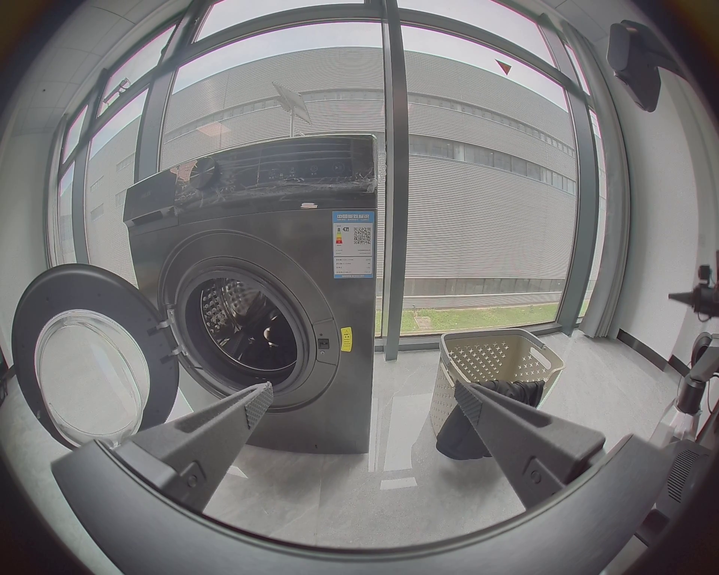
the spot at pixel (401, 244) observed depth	0.822 metres
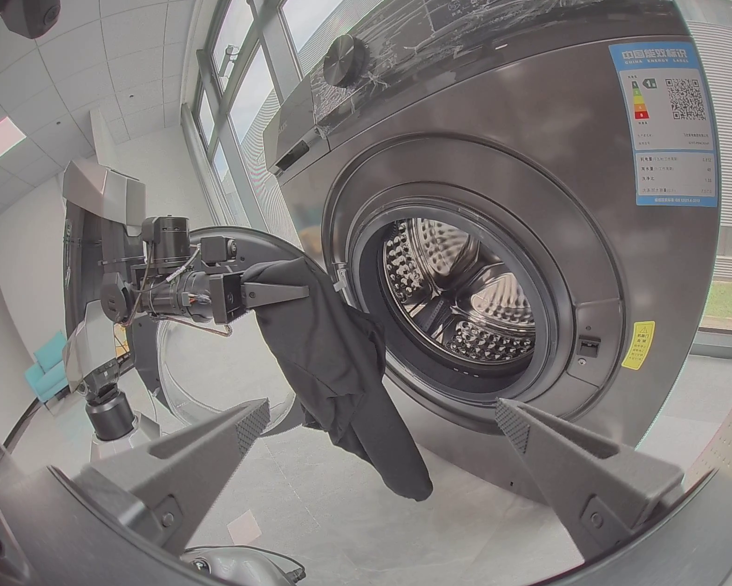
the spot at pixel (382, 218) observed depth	0.298 metres
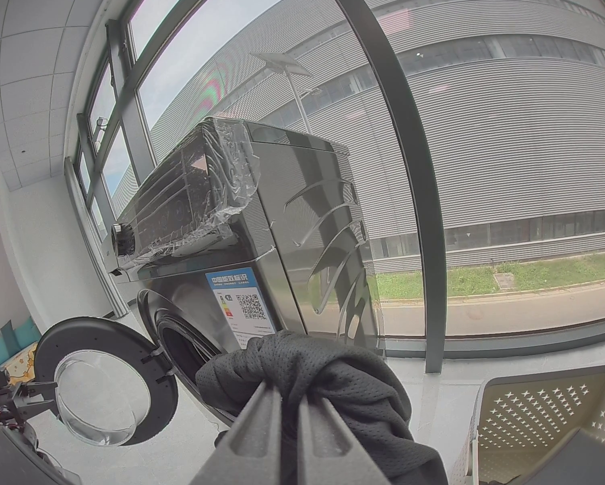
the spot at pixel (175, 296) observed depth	0.258 metres
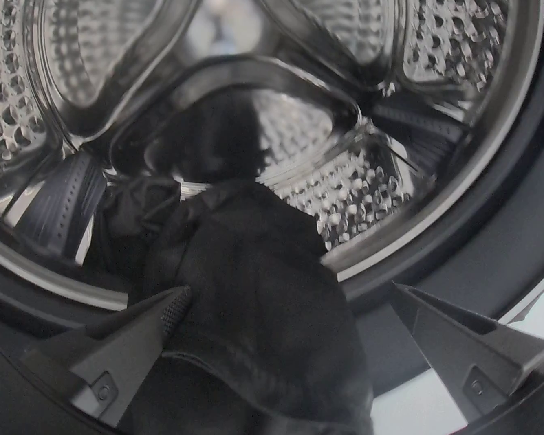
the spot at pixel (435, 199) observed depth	0.118 metres
